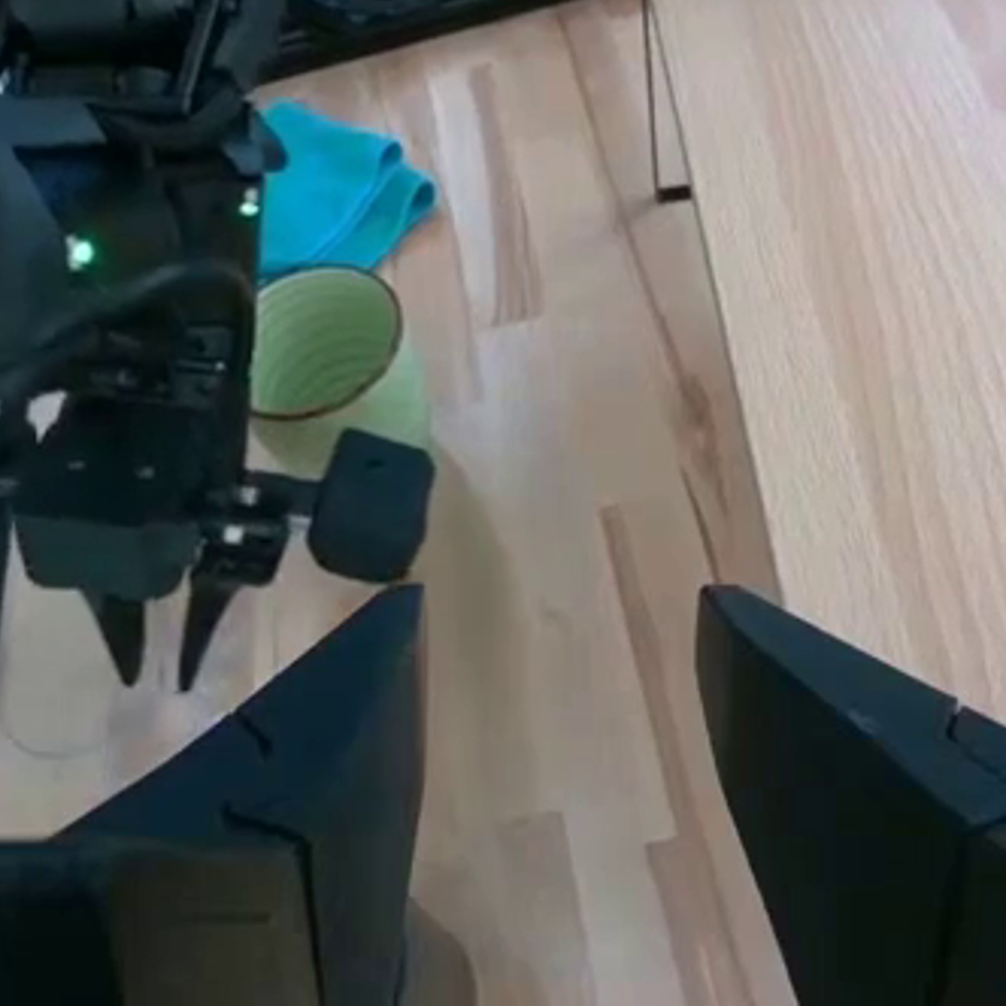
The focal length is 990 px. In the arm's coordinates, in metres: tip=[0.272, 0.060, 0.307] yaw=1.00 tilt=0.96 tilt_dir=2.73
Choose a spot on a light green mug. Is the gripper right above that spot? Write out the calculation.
Light green mug: at (304, 328)
Going straight down, the gripper lands at: (708, 968)
Offset right in the image ≈ -0.151 m
Offset up in the image ≈ 0.262 m
Image right, in the arm's axes = (cos(yaw), sin(yaw)) = (cos(1.00), sin(1.00)) = (0.540, 0.841)
Image up, in the arm's axes = (-sin(yaw), cos(yaw)) = (-0.841, 0.540)
Move = offset right × image right + offset up × image up = -0.151 × (0.540, 0.841) + 0.262 × (-0.841, 0.540) = (-0.302, 0.014) m
Target = tip + move = (0.272, 0.060) + (-0.302, 0.014) = (-0.030, 0.074) m
Distance to move = √((-0.302)² + 0.014²) = 0.302 m
Lined up (within 0.02 m)? 0.302 ≥ 0.02, so no
